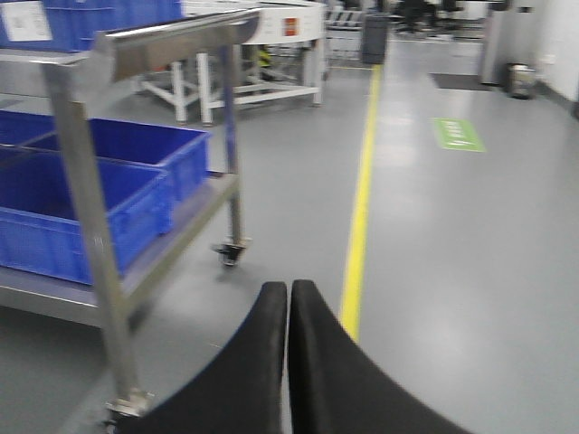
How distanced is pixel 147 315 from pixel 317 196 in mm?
1092

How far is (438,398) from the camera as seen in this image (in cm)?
121.4

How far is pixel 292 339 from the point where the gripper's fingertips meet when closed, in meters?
0.022

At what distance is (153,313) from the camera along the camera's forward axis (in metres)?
1.475

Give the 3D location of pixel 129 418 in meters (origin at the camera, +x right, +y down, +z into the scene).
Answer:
(-0.368, 0.497, 1.036)

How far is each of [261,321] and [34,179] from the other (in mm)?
1339

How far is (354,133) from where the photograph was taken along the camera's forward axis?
319.4 cm

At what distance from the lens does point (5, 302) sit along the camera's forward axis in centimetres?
98.3

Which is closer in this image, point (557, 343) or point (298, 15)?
point (557, 343)

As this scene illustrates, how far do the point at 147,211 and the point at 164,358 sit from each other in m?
0.480

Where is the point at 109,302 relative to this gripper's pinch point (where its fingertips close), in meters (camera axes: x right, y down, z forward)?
(-0.369, 0.175, 0.800)

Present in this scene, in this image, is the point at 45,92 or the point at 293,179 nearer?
the point at 45,92

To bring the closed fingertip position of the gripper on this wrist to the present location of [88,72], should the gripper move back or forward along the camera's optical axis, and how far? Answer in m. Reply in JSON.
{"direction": "forward", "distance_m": 0.593}

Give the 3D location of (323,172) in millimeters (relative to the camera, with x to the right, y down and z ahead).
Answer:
(192, -174, 2563)

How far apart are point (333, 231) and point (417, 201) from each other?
0.557 meters

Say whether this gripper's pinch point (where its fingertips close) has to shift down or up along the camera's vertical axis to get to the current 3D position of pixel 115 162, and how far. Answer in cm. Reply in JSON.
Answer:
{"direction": "up", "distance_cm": 13.7}

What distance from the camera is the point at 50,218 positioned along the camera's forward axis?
928 millimetres

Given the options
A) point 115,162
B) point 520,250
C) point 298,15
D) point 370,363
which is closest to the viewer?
point 370,363

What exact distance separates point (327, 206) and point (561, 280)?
1.005 m

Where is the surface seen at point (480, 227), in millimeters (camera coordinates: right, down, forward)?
(867, 114, 2047)

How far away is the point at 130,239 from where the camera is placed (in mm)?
1032

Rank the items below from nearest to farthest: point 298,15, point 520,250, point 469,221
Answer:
1. point 520,250
2. point 469,221
3. point 298,15

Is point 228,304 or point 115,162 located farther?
point 228,304

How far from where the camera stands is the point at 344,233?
6.452 ft

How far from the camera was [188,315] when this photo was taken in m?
1.476

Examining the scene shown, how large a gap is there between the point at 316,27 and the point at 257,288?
7.952ft

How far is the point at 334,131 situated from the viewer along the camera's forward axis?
3.223 metres
